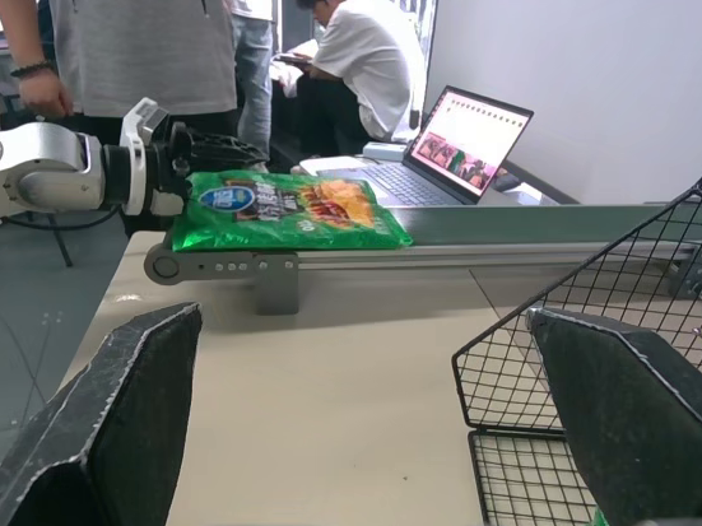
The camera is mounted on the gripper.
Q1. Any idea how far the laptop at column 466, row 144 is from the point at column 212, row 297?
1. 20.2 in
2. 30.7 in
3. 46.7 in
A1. 2. 30.7 in

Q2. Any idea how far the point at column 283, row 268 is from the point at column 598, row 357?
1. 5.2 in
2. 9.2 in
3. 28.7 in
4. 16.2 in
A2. 4. 16.2 in

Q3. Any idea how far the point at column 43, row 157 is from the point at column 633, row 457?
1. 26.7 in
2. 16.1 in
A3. 2. 16.1 in

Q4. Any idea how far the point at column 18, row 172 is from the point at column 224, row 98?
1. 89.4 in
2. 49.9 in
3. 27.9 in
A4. 3. 27.9 in

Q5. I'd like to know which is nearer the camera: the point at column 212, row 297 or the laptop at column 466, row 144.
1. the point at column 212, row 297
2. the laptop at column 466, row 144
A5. 1. the point at column 212, row 297

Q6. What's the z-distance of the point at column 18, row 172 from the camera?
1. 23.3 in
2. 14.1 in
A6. 2. 14.1 in

